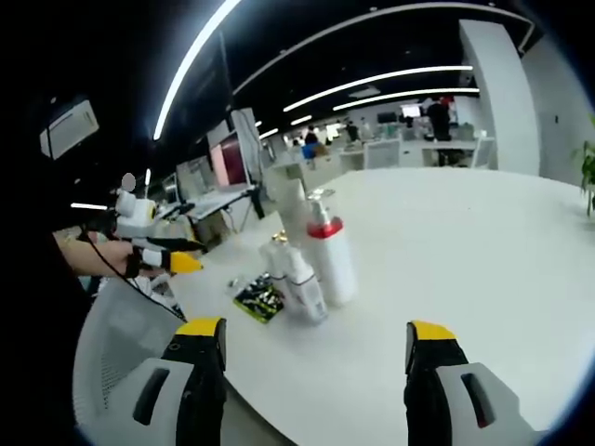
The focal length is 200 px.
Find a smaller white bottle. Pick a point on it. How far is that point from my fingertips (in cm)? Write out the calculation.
Where the fingertips would meet: pixel (324, 310), depth ≈ 12.8 cm
Smaller white bottle: pixel (304, 285), depth ≈ 21.9 cm
Ahead = object depth - fingertip depth = 21.9 - 12.8 = 9.1 cm
Right of the fingertips ≈ -1.6 cm
Down from the fingertips ≈ 0.8 cm
Straight-line distance = √(ahead² + right² + down²) = √(9.1² + (-1.6)² + 0.8²) = 9.3 cm
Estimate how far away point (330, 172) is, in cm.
278.5
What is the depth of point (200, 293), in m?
0.389
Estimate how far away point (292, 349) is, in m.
0.218
